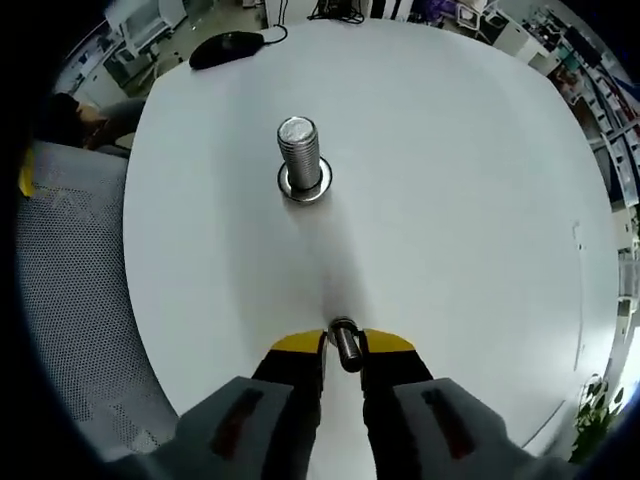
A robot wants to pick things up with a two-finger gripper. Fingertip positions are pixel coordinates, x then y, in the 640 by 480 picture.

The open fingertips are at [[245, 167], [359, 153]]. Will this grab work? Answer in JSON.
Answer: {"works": true}

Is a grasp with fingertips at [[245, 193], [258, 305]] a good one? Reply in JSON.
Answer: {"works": false, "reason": "misses"}

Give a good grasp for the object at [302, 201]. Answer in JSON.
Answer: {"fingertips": [[266, 169], [337, 156]]}

